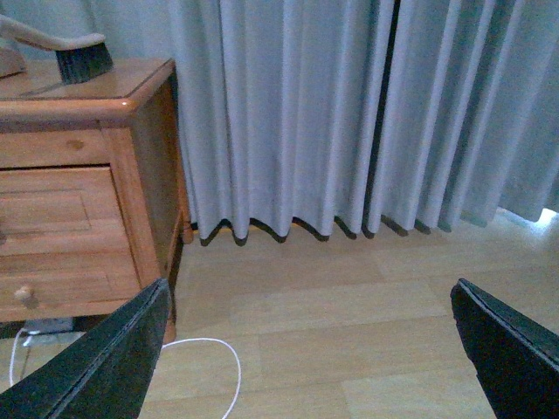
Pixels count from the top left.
The spot at pixel (276, 219) lies at roughly 38 in from the camera.
The depth of the pale wood floor at (350, 332) is 30 in.
The depth of the spot at pixel (294, 107) is 31 in.
